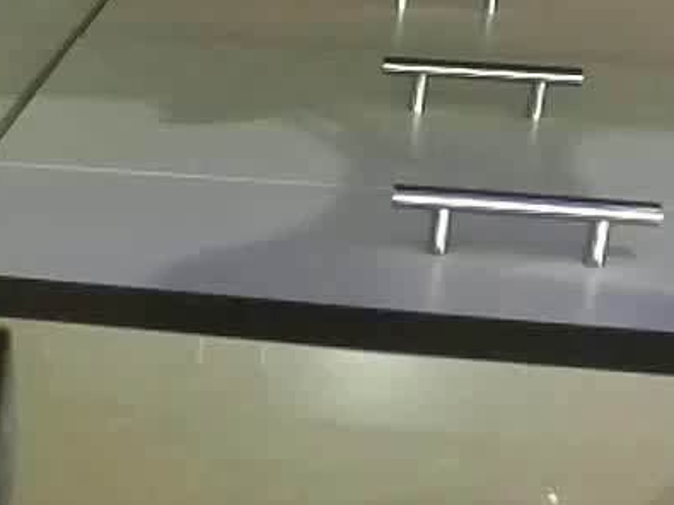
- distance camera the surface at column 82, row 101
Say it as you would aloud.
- Eighty-three centimetres
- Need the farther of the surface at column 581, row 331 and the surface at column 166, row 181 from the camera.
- The surface at column 166, row 181
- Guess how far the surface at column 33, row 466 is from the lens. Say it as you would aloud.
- Fifty-six centimetres
